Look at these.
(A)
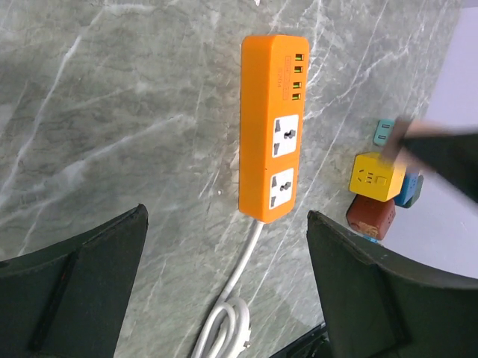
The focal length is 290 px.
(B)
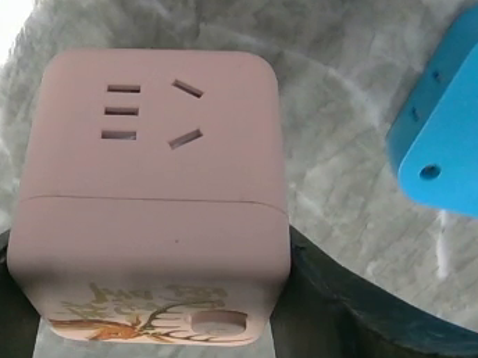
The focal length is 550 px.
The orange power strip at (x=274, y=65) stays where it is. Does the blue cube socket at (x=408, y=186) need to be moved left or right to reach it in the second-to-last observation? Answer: left
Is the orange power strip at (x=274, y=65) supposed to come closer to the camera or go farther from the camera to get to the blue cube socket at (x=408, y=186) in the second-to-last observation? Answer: farther
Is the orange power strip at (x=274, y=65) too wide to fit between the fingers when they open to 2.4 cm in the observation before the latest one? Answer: yes
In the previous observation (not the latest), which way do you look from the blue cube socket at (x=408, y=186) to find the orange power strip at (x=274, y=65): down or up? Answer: up
